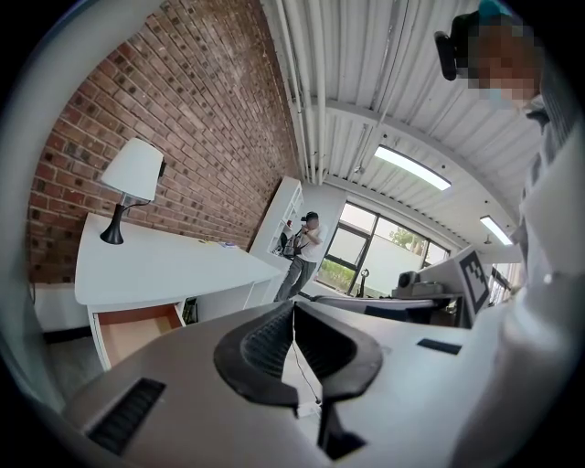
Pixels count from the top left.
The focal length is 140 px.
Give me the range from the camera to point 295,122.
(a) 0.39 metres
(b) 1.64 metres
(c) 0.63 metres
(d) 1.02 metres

(b) 1.64 metres

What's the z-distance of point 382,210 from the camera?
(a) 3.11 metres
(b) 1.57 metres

(a) 3.11 metres

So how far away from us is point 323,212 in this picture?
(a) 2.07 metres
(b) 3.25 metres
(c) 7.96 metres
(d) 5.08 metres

(b) 3.25 metres

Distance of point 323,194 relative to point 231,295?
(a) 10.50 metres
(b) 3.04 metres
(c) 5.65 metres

(b) 3.04 metres

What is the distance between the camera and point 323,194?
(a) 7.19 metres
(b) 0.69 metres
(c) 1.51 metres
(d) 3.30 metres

(d) 3.30 metres

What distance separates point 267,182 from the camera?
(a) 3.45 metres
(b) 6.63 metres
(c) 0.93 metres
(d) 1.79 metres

(d) 1.79 metres

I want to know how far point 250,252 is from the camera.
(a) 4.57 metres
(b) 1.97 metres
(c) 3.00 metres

(b) 1.97 metres

